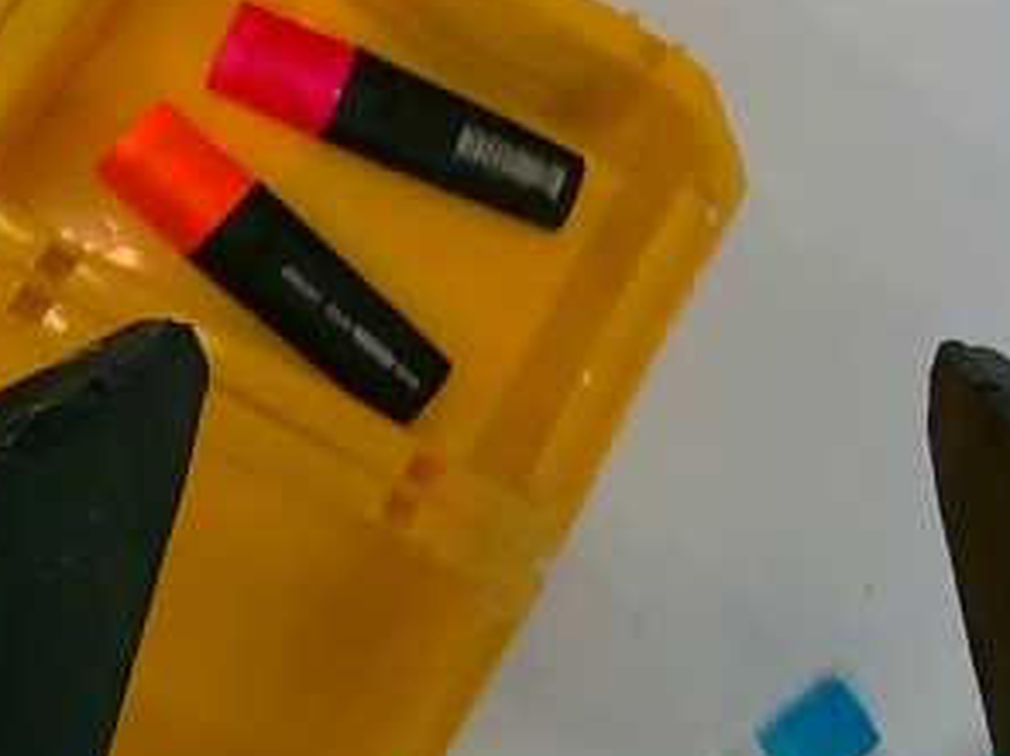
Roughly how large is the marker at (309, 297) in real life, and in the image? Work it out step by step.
True size ≈ 10.2 cm
Opposite edges: (129, 134), (424, 401)
Apparent size = √((424 − 129)² + (401 − 134)²) = 398 px
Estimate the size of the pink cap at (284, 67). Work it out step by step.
True size ≈ 3.3 cm
Opposite edges: (224, 40), (342, 94)
Apparent size = √((342 − 224)² + (94 − 40)²) = 130 px
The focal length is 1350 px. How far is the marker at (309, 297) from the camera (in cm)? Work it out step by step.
Depth = focal length × true size / apparent size = 1350 × 10.2 / 398 = 34.6 cm
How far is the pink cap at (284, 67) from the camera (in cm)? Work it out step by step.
Depth = focal length × true size / apparent size = 1350 × 3.3 / 130 = 34.3 cm
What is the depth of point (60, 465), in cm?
11.5
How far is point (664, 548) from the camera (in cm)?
39.9
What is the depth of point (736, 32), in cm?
42.2
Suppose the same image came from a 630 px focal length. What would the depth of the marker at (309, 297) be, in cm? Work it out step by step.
Depth = focal length × true size / apparent size = 630 × 10.2 / 398 = 16.1 cm
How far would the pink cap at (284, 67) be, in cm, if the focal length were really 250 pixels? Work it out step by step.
Depth = focal length × true size / apparent size = 250 × 3.3 / 130 = 6.3 cm
